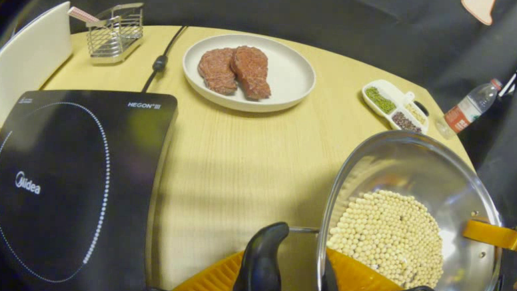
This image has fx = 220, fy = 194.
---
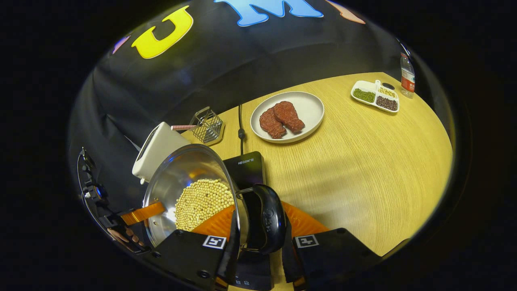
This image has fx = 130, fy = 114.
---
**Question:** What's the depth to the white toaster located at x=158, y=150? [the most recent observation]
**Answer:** 0.31 m

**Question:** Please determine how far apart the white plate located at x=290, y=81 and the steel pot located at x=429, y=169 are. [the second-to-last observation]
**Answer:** 0.27 m

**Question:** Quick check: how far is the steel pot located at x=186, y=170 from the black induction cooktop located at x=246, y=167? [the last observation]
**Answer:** 0.12 m

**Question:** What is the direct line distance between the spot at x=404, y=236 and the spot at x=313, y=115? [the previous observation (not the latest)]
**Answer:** 0.24 m

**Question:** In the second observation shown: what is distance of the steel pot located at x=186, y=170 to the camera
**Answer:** 0.22 m

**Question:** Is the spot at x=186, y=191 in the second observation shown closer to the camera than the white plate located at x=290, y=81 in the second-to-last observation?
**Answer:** yes

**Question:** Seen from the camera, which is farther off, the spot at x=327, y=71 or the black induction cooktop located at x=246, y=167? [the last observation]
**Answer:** the spot at x=327, y=71

